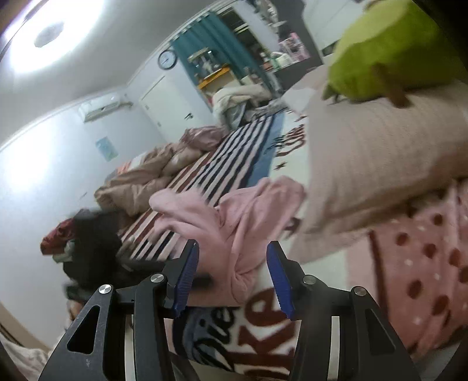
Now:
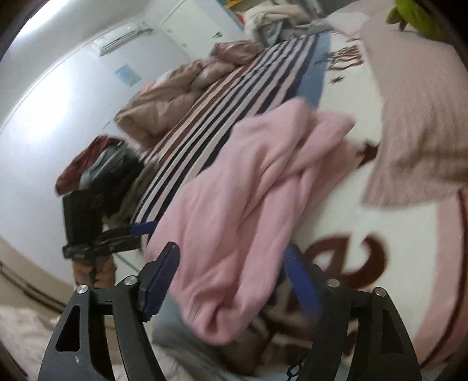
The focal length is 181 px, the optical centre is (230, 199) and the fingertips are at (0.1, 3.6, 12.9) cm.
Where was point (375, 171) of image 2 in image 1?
[297, 237]
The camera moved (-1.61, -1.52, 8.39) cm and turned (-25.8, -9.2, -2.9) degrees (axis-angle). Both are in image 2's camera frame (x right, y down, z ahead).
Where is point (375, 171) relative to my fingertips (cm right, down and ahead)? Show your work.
In image 1: (297, 237)
Lens distortion: too large to triangulate
Depth ≈ 13.6 cm
Right of the camera ≈ 14.6 cm
Down from the camera ≈ -2.8 cm
From the fingertips = (right, down, depth) − fingertips = (14.6, -2.8, 13.6) − (0.1, 3.6, 12.9) = (14.5, -6.4, 0.7) cm
Between the fingers? no
